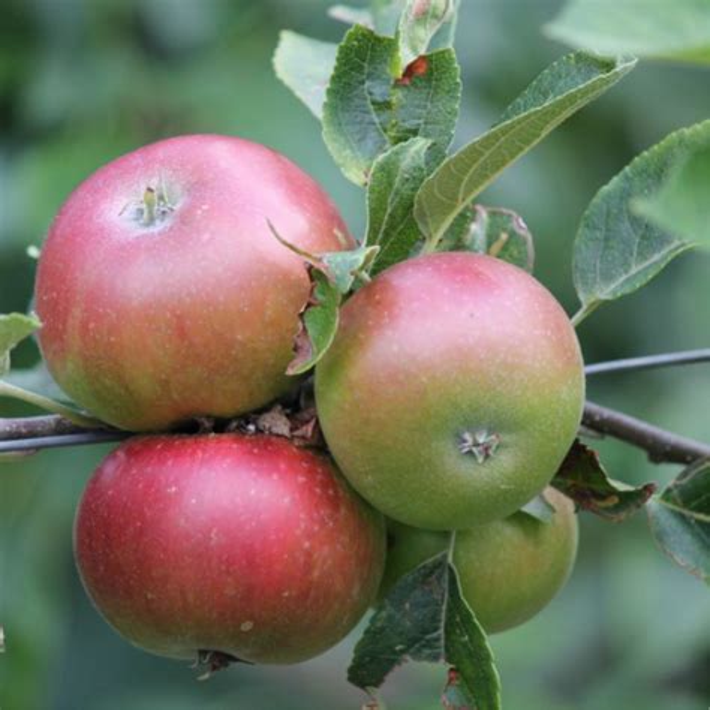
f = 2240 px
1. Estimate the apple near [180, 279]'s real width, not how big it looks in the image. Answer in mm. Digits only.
76
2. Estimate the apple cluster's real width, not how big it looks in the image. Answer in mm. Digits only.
146
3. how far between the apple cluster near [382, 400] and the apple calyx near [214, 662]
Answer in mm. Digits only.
90
